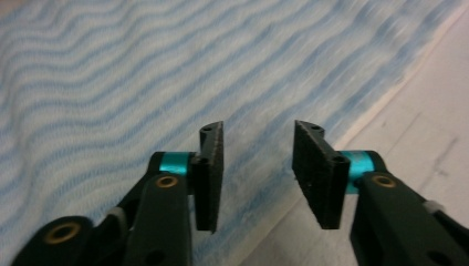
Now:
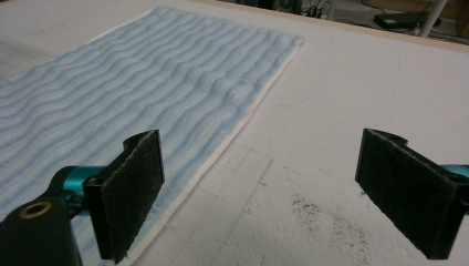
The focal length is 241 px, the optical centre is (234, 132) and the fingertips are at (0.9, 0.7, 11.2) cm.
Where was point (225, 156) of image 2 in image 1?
[380, 118]
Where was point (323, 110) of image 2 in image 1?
out of view
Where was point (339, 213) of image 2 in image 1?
out of view
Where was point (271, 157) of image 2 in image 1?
[454, 134]
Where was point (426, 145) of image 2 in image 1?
out of view
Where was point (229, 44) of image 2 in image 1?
out of view
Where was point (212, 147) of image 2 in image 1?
[368, 102]
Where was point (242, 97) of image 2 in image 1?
[408, 34]
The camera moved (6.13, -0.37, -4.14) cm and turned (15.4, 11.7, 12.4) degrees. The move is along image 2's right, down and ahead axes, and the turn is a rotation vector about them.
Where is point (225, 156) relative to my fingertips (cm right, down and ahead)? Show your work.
In image 1: (380, 118)
Lens distortion: small
Corrected for the turn = (380, 118) rotated by (-15.4, -11.7, -12.4) degrees = (321, 158)
Shift in x = 321 - 225 = 96 px
Pixels from centre = 321 - 234 = 87 px
Depth = (focal length × move right - pixels from centre × move ahead) / shift = (241 × 6.13 - 87 × (-4.14)) / 96 = (1477.33 - (-360.18)) / 96 = 1837.51 / 96 = 19.1 cm
Right of the camera = (x - centre x) × depth / focal length = (225 - 234) × 19.1 / 241 = -0.7 cm
Down from the camera = (y - centre y) × depth / focal length = (156 - 132) × 19.1 / 241 = 1.9 cm
Offset = (right, down, depth) - fingertips = (-0.7, 1.9, 19.1) - (0.9, 0.7, 11.2) = (-1.6, 1.2, 7.9) cm
Would the fingertips close on that exact spot? no
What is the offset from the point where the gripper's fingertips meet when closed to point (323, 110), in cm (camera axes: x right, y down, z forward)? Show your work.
In image 1: out of view, so can't triangulate
Depth ≈ 22.3 cm
Right of the camera = (x - centre x) × depth / focal length = (323 - 234) × 22.3 / 241 = 8.2 cm
Down from the camera = (y - centre y) × depth / focal length = (110 - 132) × 22.3 / 241 = -2.0 cm
Offset = (right, down, depth) - fingertips = (8.2, -2.0, 22.3) - (0.9, 0.7, 11.2) = (7.3, -2.7, 11.1) cm
Would the fingertips close on that exact spot? no
